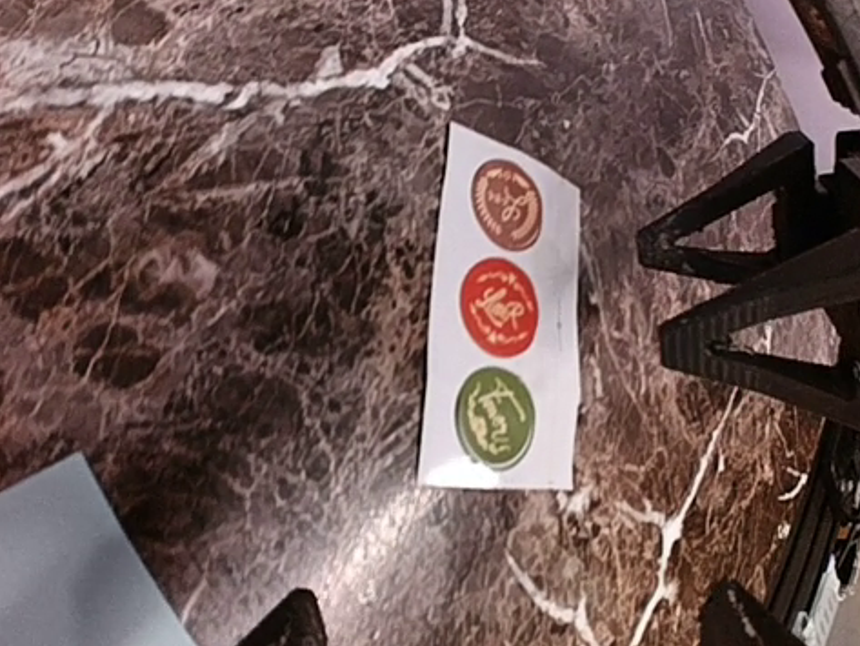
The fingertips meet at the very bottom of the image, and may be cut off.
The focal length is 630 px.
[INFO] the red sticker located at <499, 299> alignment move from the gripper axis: Left: 0.004 m, up: 0.001 m.
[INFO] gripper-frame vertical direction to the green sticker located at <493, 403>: Down.
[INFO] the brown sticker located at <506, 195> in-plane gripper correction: Left: 0.001 m, up: 0.029 m.
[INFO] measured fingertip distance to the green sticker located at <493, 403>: 0.103 m.
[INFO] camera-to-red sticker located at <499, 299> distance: 0.204 m.
